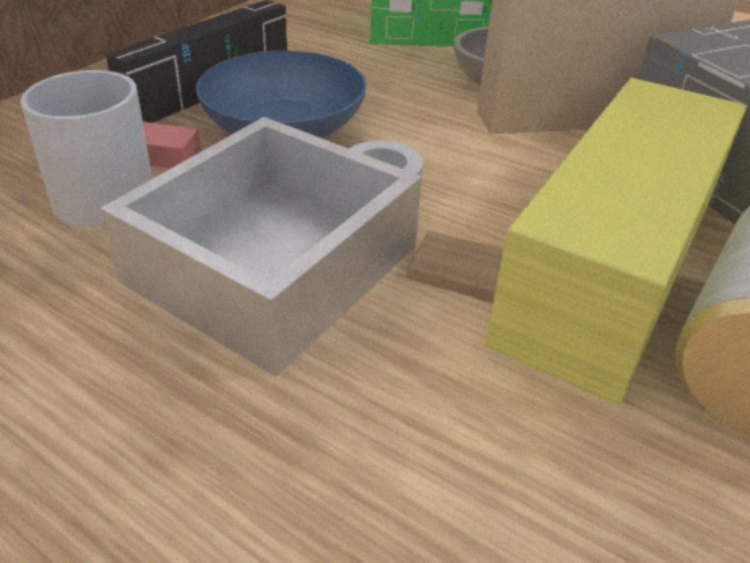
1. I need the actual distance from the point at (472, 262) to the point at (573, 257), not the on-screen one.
9.6 centimetres
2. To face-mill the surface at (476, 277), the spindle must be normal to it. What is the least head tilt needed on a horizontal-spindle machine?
88 degrees
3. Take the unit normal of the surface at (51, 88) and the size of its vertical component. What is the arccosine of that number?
89 degrees
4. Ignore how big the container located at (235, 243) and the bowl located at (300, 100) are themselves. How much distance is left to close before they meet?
1.9 centimetres
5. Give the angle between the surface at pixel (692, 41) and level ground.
0 degrees
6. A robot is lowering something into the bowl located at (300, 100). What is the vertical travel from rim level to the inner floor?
3.1 centimetres
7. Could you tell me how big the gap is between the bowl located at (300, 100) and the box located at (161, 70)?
1.4 centimetres
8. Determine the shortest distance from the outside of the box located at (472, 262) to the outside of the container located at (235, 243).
0.5 centimetres
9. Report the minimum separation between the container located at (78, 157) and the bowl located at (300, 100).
5.4 centimetres
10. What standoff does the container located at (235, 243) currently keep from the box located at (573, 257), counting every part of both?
6.7 centimetres
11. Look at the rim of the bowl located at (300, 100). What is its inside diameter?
11.9 centimetres
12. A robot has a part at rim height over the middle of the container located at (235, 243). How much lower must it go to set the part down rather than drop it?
4.0 centimetres
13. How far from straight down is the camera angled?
49 degrees
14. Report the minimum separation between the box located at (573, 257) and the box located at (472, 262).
0.7 centimetres
